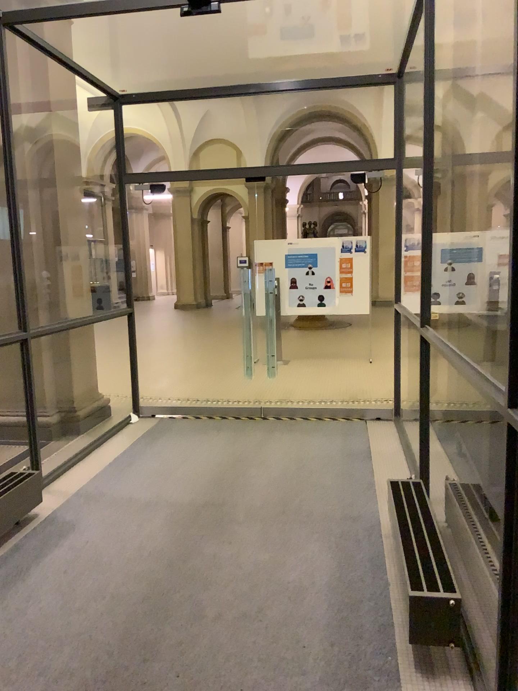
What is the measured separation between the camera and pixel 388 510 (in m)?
2.96

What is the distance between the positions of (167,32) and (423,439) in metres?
3.36

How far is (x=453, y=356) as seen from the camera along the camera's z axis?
2350 mm

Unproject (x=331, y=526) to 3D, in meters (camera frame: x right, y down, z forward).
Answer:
(0.44, 1.12, 3.40)

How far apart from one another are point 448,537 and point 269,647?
45.1 inches

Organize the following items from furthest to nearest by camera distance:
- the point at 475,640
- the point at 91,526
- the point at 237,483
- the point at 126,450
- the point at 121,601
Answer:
the point at 126,450
the point at 237,483
the point at 91,526
the point at 121,601
the point at 475,640

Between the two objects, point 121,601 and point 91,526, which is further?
point 91,526

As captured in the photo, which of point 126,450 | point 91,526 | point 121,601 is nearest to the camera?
point 121,601

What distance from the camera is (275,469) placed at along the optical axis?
14.3ft

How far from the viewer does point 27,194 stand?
13.3 feet

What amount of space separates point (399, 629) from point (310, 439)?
261 centimetres

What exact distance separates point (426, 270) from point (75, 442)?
3213mm

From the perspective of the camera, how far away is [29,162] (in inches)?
163

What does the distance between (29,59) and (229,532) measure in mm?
3548

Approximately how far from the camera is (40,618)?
2.60 metres

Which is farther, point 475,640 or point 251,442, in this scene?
point 251,442

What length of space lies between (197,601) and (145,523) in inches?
36.0

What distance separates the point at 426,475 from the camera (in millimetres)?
2904

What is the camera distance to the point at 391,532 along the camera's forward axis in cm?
279

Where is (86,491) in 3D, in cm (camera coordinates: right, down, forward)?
(-120, 107, 399)

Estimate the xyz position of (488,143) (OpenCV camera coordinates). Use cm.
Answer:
(183, -154, 454)

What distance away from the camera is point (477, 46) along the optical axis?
14.7ft

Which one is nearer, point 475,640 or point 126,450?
point 475,640
